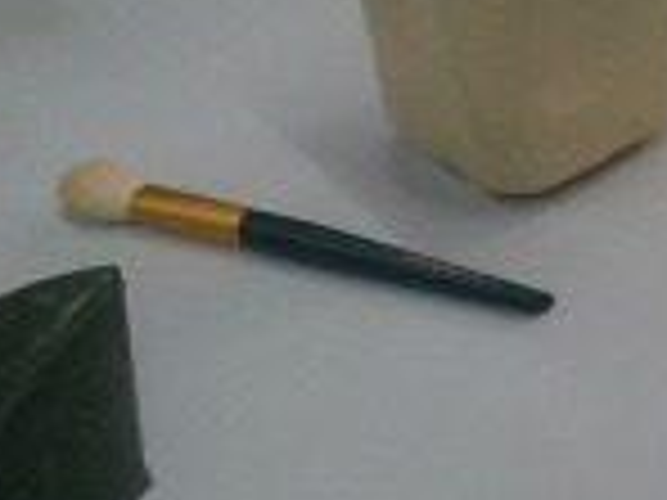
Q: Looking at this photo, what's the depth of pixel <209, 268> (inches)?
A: 12.5 in
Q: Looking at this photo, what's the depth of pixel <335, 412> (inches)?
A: 10.1 in
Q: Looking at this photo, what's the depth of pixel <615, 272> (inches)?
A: 10.8 in
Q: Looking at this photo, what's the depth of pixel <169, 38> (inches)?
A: 17.9 in
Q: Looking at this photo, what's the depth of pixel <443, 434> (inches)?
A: 9.5 in
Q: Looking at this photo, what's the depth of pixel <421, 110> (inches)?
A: 12.5 in
